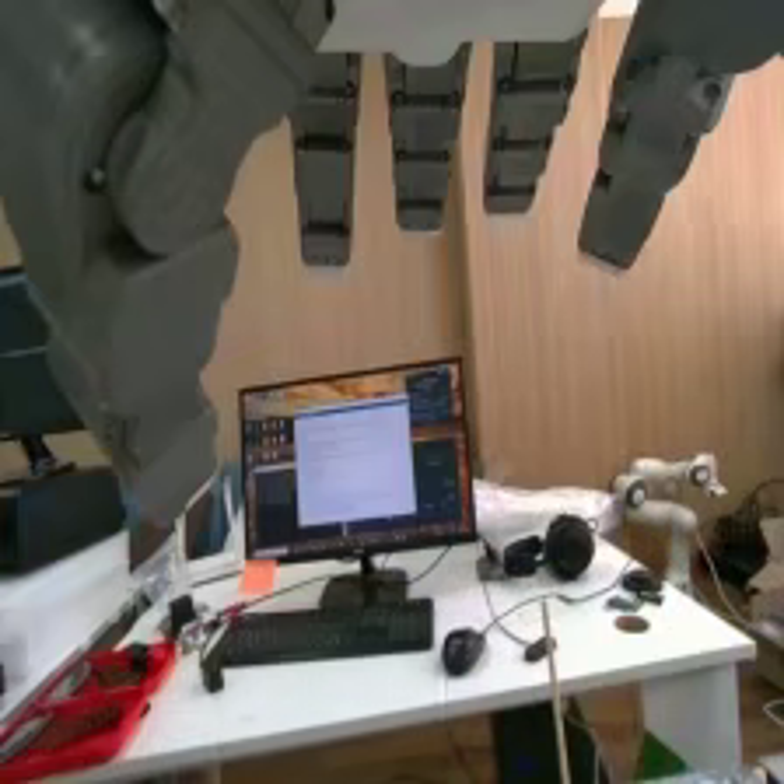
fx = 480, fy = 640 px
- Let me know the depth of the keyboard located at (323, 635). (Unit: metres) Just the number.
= 0.925
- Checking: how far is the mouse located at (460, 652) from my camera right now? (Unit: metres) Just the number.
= 0.791
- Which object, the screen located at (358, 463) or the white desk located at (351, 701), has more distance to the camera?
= screen
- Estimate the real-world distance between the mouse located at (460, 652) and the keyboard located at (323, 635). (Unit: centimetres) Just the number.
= 28.2
